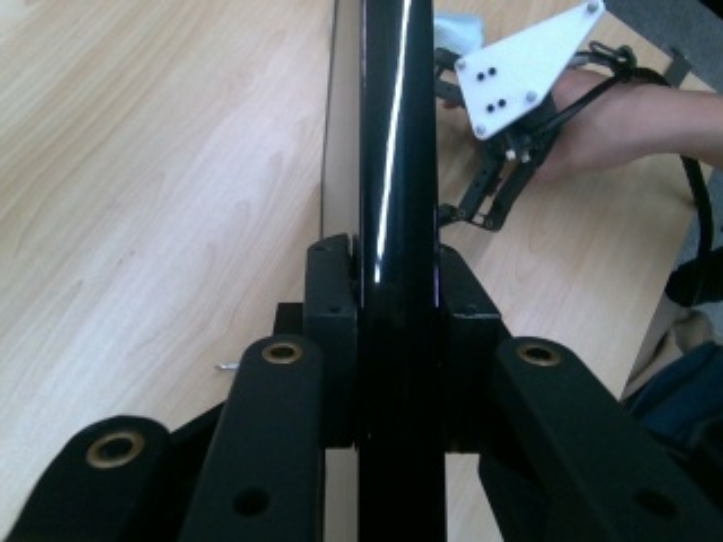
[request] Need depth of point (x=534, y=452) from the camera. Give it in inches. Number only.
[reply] 2.5
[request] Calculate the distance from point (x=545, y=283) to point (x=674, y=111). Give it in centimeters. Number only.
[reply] 15.7
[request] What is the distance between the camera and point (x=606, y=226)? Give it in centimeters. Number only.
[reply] 46.0
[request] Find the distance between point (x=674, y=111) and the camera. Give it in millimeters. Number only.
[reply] 340
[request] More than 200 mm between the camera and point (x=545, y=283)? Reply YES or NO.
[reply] YES
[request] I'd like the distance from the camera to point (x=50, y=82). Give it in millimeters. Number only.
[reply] 352
